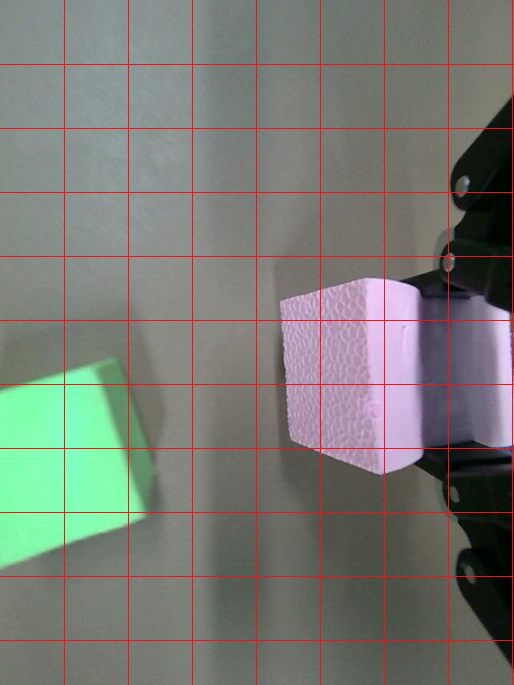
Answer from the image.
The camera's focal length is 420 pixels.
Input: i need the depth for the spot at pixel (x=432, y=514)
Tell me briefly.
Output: The spot at pixel (x=432, y=514) sits about 23.7 centimetres away.
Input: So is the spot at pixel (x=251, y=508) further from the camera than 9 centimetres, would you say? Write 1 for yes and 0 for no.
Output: 1
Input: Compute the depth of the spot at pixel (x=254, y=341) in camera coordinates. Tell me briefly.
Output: Its depth is about 21.7 centimetres.
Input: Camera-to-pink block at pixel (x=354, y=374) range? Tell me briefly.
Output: I'd say 12.9 centimetres.
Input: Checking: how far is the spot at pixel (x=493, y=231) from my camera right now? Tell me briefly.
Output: 10.4 centimetres or so.
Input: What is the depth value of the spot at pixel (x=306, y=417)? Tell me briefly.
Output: Depth: 16.0 centimetres.
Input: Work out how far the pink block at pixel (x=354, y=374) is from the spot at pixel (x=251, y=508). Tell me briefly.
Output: About 12.3 centimetres.
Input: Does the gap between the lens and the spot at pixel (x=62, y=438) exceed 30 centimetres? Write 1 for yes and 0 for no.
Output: 0
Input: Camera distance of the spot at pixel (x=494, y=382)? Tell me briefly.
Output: About 14.0 centimetres from the camera.
